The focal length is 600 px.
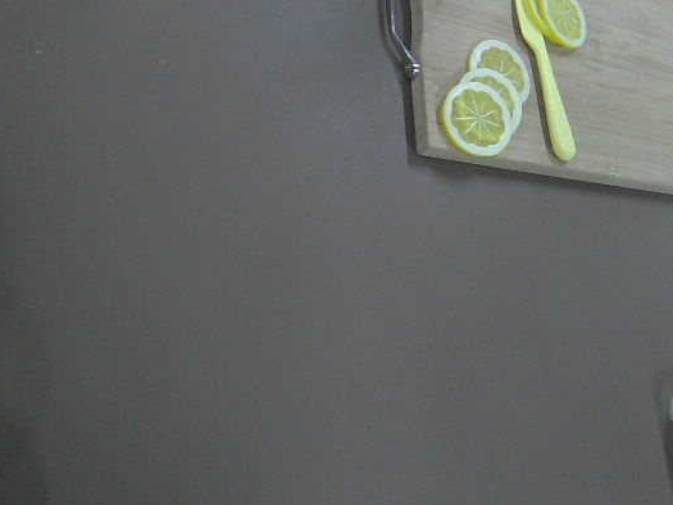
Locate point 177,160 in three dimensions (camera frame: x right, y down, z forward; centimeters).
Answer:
(-9.8, -5.6, 36.3)

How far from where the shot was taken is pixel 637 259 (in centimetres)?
51.7

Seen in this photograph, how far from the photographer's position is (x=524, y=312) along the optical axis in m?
0.452

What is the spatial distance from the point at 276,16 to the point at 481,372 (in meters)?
0.290

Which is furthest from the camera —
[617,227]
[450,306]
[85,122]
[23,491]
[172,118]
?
[617,227]

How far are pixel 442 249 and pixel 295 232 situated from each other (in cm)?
11.4

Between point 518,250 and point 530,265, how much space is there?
0.049 feet

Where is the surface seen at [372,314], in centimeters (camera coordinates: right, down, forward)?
(2.4, 4.1, 39.7)

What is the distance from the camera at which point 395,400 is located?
39.0cm

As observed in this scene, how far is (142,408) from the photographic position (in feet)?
1.067

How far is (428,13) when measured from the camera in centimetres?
45.6

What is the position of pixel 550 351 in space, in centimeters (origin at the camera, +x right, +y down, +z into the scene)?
(16.1, 7.5, 45.4)

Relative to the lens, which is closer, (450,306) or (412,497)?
(412,497)

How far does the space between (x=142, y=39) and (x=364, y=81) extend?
0.157 metres

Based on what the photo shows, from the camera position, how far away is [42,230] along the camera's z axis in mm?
323

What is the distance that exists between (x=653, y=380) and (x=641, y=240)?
0.391 ft

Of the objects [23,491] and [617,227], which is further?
[617,227]

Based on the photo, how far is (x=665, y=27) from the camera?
0.584m

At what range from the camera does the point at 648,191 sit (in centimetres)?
54.3

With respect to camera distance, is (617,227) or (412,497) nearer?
(412,497)

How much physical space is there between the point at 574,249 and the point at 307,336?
247mm

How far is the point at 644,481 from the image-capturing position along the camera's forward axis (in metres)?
0.465

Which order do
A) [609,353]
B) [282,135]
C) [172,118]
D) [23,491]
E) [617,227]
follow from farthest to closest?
[617,227] > [609,353] > [282,135] > [172,118] > [23,491]
